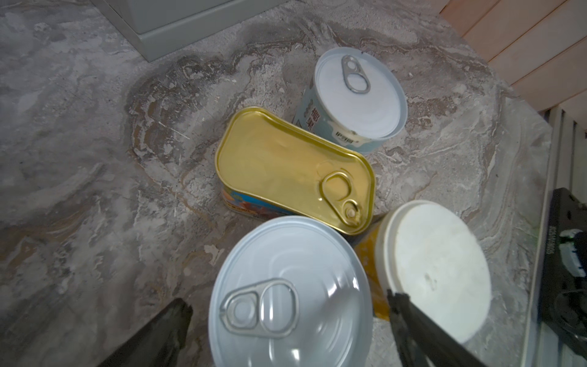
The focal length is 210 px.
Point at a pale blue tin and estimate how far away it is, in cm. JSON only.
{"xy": [358, 95], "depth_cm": 14.8}
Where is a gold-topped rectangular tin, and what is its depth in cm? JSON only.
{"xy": [286, 165], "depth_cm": 12.7}
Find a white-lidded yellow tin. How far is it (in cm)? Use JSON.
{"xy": [435, 270], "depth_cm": 10.2}
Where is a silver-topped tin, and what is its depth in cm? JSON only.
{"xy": [290, 295], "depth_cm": 9.4}
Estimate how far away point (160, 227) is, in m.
0.139
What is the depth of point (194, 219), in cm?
14.7
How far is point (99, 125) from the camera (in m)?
0.147
